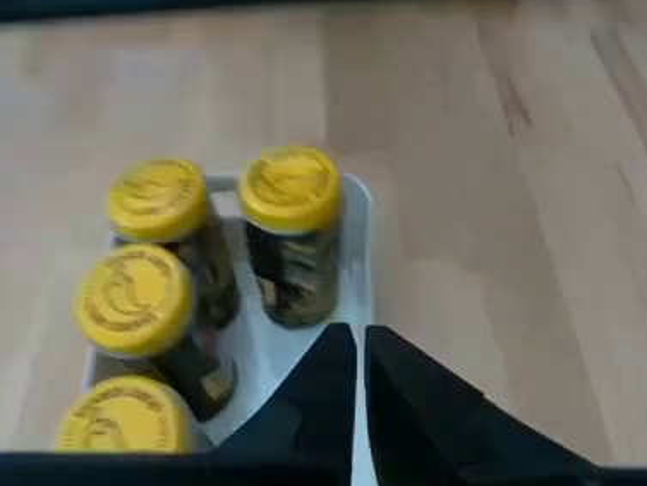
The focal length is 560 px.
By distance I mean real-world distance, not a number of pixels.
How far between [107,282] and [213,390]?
0.091 meters

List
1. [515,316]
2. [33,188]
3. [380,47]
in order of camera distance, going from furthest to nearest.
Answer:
[380,47]
[33,188]
[515,316]

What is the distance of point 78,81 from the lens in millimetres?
487

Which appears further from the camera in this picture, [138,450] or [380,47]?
[380,47]

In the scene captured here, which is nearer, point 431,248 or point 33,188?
point 431,248

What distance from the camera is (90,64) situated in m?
0.500

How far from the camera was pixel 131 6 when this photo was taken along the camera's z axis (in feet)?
1.756

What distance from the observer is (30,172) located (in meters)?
0.425

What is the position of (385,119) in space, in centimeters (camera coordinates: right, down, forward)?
(4.8, -9.8, 44.7)

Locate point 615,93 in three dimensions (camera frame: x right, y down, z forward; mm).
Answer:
(233, -119, 458)

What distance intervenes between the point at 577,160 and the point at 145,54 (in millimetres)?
379

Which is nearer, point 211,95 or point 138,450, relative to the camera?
point 138,450

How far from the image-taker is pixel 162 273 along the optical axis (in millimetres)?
231

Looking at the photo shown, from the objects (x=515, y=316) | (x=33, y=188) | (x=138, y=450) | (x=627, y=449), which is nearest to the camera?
(x=138, y=450)

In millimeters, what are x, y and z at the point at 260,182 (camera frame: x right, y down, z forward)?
(-30, -28, 262)

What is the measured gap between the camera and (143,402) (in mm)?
200

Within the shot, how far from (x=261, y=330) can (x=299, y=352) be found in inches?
1.08

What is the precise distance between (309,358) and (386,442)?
1.7 cm

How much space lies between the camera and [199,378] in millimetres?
271

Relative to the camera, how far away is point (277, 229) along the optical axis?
25.5cm

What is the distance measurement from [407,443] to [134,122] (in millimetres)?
434

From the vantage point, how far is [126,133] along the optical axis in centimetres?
44.6

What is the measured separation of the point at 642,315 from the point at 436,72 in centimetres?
25.1
